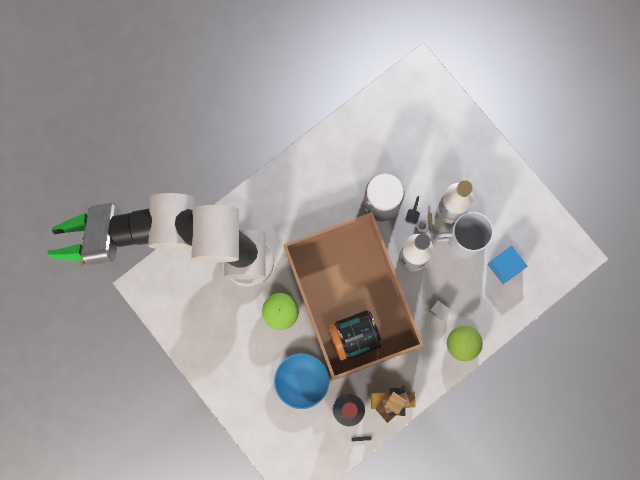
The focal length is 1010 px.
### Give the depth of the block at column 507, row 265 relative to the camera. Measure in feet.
It's roughly 7.0 ft from the lens.

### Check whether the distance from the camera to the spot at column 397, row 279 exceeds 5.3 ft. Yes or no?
yes

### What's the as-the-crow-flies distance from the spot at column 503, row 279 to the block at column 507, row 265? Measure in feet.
About 0.1 ft.

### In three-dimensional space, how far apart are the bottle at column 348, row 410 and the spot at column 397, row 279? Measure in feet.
About 1.0 ft apart.

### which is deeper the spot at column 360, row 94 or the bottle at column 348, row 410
The farther one is the spot at column 360, row 94.

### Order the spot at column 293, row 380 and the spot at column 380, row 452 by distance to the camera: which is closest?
The spot at column 293, row 380, by the look of it.

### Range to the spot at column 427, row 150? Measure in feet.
I'd estimate 7.3 ft.

